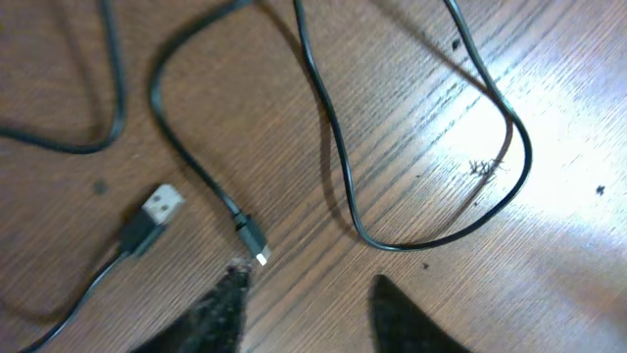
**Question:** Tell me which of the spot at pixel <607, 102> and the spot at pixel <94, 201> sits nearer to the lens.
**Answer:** The spot at pixel <94, 201>.

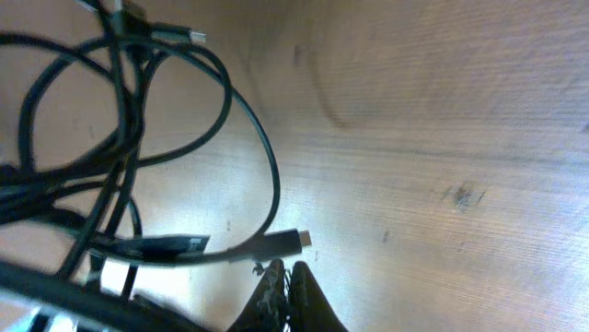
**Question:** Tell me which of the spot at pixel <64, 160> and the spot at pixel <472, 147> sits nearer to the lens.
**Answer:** The spot at pixel <472, 147>.

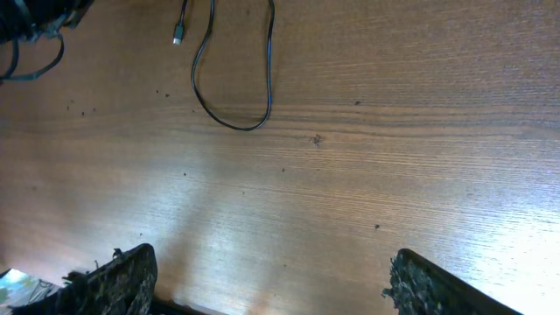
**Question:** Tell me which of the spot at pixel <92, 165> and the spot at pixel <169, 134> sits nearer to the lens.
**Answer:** The spot at pixel <169, 134>.

